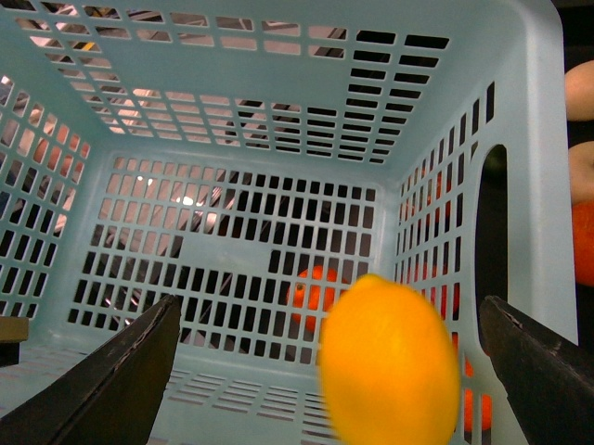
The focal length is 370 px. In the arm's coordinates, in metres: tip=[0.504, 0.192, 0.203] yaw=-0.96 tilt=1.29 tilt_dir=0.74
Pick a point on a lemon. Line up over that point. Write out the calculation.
Lemon: pixel (384, 396)
Going straight down, the gripper lands at: (397, 401)
Gap right in the image: about -0.005 m
Gap up in the image: about 0.003 m
Image right, in the arm's axes = (cos(yaw), sin(yaw)) = (cos(-0.96), sin(-0.96)) = (0.574, -0.819)
Image up, in the arm's axes = (-sin(yaw), cos(yaw)) = (0.819, 0.574)
Move = gap right * image right + gap up * image up = -0.005 * (0.574, -0.819) + 0.003 * (0.819, 0.574) = (0.000, 0.006) m
Target = tip + move = (0.504, 0.192) + (0.000, 0.006) = (0.504, 0.198) m
Distance to move = sqrt(0.000^2 + 0.006^2) = 0.006 m
Lined up to begin with (within 0.02 m)? 0.006 < 0.02, so yes
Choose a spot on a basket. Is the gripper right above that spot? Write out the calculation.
Basket: pixel (202, 152)
Going straight down, the gripper lands at: (397, 401)
Gap right in the image: about -0.158 m
Gap up in the image: about 0.267 m
Image right, in the arm's axes = (cos(yaw), sin(yaw)) = (cos(-0.96), sin(-0.96)) = (0.574, -0.819)
Image up, in the arm's axes = (-sin(yaw), cos(yaw)) = (0.819, 0.574)
Move = gap right * image right + gap up * image up = -0.158 * (0.574, -0.819) + 0.267 * (0.819, 0.574) = (0.128, 0.283) m
Target = tip + move = (0.504, 0.192) + (0.128, 0.283) = (0.632, 0.475) m
Distance to move = sqrt(0.128^2 + 0.283^2) = 0.311 m
Lined up (within 0.02 m)? 0.311 >= 0.02, so no
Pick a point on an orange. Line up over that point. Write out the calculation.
Orange: pixel (300, 292)
Going straight down, the gripper lands at: (397, 401)
Gap right in the image: about -0.093 m
Gap up in the image: about 0.142 m
Image right, in the arm's axes = (cos(yaw), sin(yaw)) = (cos(-0.96), sin(-0.96)) = (0.574, -0.819)
Image up, in the arm's axes = (-sin(yaw), cos(yaw)) = (0.819, 0.574)
Move = gap right * image right + gap up * image up = -0.093 * (0.574, -0.819) + 0.142 * (0.819, 0.574) = (0.063, 0.158) m
Target = tip + move = (0.504, 0.192) + (0.063, 0.158) = (0.567, 0.350) m
Distance to move = sqrt(0.063^2 + 0.158^2) = 0.170 m
Lined up to begin with (within 0.02 m)? 0.170 >= 0.02, so no
